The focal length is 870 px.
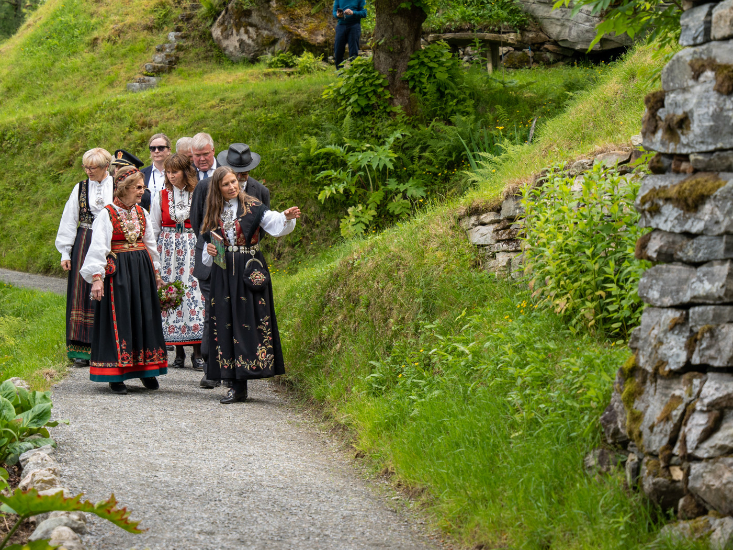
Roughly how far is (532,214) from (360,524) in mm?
3101

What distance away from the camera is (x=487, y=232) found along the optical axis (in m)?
7.93

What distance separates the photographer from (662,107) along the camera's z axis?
4.41m

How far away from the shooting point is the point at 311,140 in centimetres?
1299

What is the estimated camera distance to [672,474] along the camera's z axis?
13.4 feet

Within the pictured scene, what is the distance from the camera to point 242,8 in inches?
769

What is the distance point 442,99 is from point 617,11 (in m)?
8.17

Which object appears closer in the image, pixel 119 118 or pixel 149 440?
pixel 149 440

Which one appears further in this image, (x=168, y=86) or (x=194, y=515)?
(x=168, y=86)

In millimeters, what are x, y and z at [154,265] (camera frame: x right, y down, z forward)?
(-1931, -90, 7796)

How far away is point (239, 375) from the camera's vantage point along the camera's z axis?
24.5 feet

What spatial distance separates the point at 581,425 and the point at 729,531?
3.61 feet

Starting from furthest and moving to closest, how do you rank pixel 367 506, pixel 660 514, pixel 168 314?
pixel 168 314
pixel 367 506
pixel 660 514

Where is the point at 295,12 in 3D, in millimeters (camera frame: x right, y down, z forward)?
(-1600, -5908, 19266)

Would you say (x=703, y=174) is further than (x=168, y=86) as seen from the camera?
No

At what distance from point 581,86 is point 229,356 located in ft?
26.6

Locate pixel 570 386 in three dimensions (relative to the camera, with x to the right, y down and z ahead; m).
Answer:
(1.19, 0.65, 5.15)

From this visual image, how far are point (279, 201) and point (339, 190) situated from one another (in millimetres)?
1442

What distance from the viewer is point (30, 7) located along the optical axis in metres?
45.0

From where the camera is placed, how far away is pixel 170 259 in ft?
29.3

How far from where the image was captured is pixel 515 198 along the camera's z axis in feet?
25.6

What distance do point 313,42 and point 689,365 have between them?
16118 mm

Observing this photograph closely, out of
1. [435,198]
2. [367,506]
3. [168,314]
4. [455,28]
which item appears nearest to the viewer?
[367,506]
